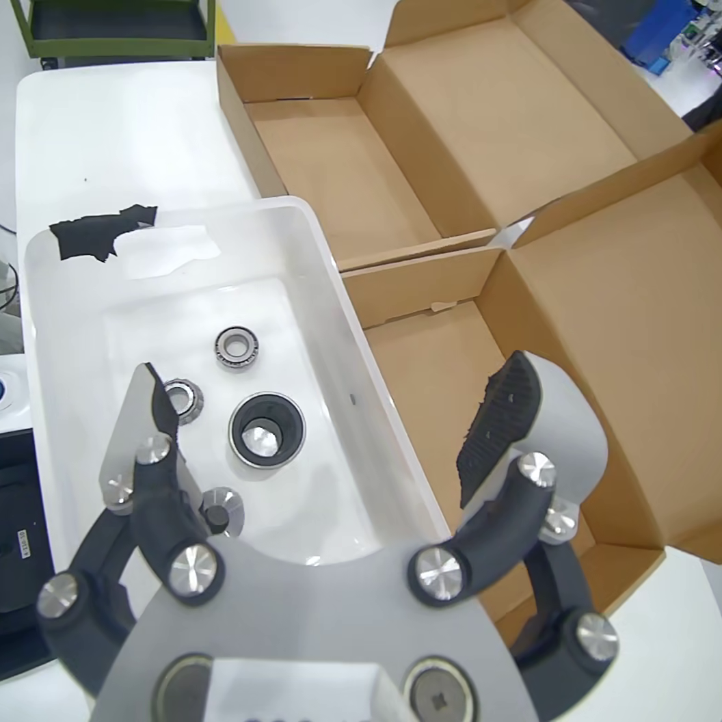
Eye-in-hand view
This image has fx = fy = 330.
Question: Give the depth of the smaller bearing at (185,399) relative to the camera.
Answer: 27.0 cm

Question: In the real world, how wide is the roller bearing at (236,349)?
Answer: 3.7 cm

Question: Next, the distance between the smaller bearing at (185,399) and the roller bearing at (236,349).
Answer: 6.2 cm

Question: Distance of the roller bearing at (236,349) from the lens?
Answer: 30.2 cm

